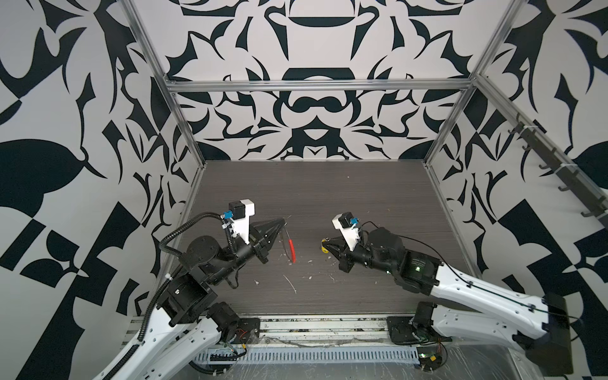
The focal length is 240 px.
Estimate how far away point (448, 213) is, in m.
1.09
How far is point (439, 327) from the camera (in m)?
0.62
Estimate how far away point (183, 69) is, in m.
0.91
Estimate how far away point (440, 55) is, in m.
0.88
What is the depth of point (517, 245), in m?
0.75
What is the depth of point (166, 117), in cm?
100.1
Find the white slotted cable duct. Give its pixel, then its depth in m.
(397, 354), 0.716 m
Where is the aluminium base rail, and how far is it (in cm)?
(278, 331), 76.3 cm
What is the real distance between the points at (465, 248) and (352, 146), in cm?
66.1
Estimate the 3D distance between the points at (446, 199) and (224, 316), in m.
1.05
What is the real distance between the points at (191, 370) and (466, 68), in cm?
138.0
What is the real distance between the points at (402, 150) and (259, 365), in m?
1.09
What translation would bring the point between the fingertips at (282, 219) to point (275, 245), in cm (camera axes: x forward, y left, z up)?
-2.0, 1.7, -5.8
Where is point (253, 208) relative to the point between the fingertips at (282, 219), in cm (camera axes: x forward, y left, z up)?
-8.3, 5.6, 3.6
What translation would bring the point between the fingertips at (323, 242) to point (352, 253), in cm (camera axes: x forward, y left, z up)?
-8.6, -6.7, -0.6
